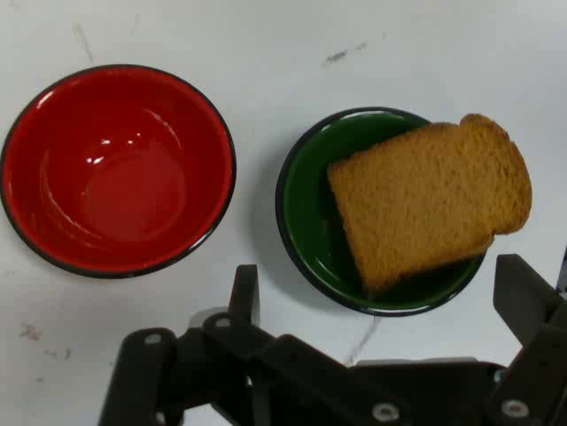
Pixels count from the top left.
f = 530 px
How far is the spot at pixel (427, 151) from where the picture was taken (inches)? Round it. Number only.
13
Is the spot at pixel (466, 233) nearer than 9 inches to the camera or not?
No
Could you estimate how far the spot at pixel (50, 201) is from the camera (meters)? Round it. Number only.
0.35
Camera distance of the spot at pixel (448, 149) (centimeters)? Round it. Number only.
34
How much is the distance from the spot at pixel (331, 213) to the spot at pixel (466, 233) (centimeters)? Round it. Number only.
9
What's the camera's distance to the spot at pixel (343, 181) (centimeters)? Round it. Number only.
34
